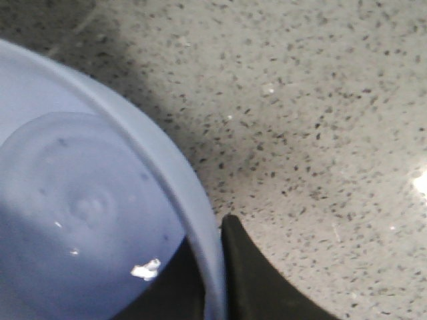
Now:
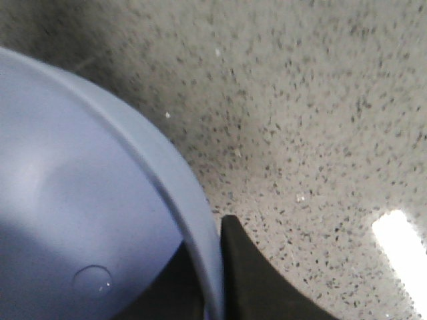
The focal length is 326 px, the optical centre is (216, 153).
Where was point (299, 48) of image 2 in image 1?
out of view
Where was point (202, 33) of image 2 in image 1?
out of view
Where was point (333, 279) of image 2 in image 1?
[317, 187]
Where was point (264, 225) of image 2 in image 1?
[226, 129]
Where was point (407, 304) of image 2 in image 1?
[416, 211]
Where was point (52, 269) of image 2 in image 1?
out of view
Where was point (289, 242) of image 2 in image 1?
[258, 147]
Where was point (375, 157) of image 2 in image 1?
[362, 21]
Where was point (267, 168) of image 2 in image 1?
[222, 57]
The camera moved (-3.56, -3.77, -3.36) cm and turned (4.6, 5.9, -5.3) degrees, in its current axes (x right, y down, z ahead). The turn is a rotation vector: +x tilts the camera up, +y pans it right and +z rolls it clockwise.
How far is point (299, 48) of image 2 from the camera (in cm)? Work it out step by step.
Same point in image 1: out of view, so can't triangulate
Depth by eye ≈ 17.1 cm
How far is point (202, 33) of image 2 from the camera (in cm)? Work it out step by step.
Same point in image 1: out of view, so can't triangulate
Depth by eye ≈ 17.6 cm
